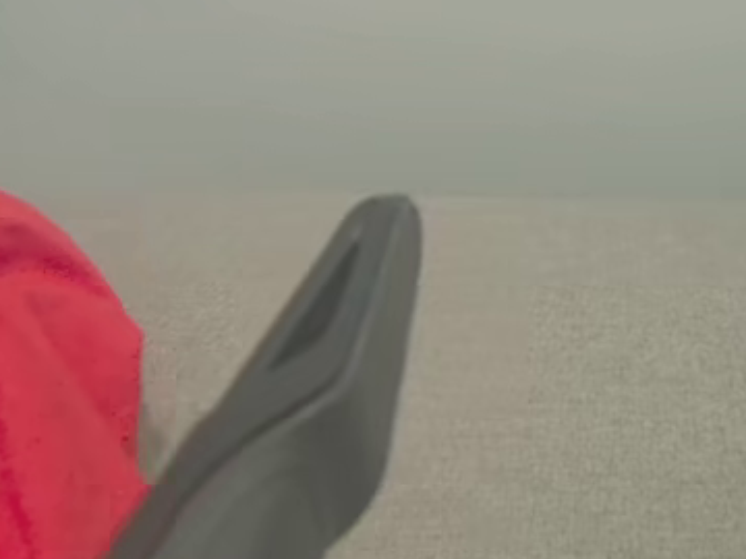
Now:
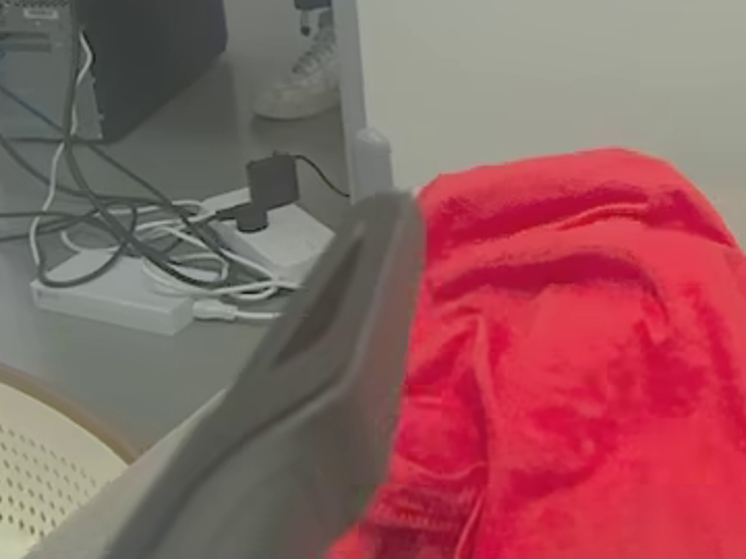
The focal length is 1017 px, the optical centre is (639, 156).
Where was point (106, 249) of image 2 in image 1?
out of view
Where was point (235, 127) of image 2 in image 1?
out of view
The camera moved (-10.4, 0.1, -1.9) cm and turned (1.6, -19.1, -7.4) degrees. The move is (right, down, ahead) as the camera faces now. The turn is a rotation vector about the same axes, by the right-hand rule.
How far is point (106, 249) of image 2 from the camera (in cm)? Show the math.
In image 1: out of view, so can't triangulate
Depth ≈ 122.3 cm
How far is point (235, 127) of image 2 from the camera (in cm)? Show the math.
In image 1: out of view, so can't triangulate
Depth ≈ 164.7 cm
